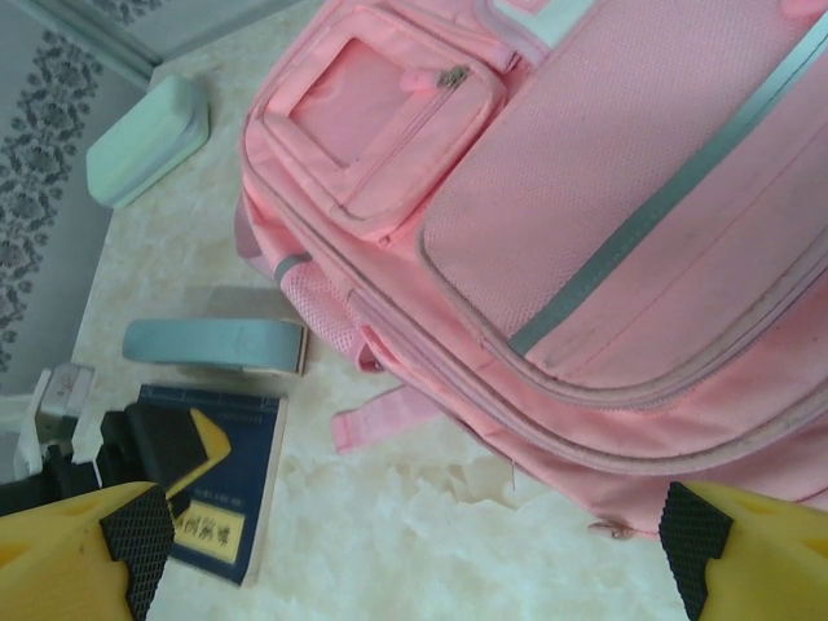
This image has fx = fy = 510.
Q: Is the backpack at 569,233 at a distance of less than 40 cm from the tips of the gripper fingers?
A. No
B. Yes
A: B.
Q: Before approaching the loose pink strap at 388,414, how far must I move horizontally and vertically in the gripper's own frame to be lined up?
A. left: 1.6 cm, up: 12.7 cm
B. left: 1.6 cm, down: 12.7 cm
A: B.
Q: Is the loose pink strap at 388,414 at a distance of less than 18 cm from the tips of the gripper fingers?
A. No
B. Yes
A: A.
